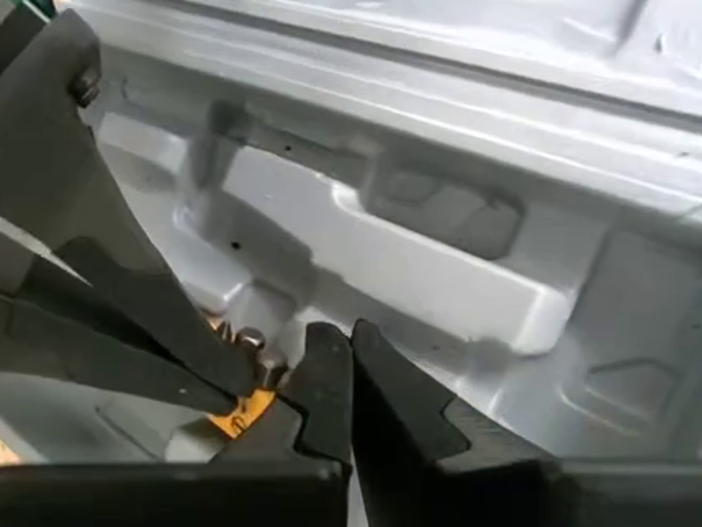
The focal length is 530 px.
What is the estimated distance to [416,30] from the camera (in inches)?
4.80

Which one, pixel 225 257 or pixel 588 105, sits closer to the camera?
pixel 588 105

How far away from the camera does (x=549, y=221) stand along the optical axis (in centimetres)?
11.1

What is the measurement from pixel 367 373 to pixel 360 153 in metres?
0.062

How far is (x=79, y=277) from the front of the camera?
0.380ft

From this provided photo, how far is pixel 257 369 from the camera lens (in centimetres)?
13.3

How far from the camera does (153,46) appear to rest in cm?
14.5

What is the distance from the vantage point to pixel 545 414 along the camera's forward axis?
4.24 inches

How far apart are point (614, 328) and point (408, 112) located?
2.37 inches

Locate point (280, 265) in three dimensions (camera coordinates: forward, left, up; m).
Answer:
(0.132, 0.018, -0.001)

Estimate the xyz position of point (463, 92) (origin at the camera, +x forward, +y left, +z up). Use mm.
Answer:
(116, -24, 36)

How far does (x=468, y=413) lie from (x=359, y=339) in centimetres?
3.0

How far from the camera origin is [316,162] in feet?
0.432

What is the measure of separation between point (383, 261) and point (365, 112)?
0.112ft

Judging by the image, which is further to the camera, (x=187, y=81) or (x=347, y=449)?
(x=187, y=81)

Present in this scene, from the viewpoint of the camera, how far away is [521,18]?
0.387ft

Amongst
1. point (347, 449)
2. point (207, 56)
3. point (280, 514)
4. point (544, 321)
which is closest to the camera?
point (280, 514)

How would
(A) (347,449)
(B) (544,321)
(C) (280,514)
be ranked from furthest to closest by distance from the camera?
1. (B) (544,321)
2. (A) (347,449)
3. (C) (280,514)

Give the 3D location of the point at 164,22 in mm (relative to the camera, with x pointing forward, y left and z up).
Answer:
(146, 53, 68)

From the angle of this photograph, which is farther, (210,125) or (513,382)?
(210,125)

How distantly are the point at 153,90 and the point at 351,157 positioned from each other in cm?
6.7

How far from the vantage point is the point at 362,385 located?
0.083 meters

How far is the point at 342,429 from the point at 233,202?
88 mm
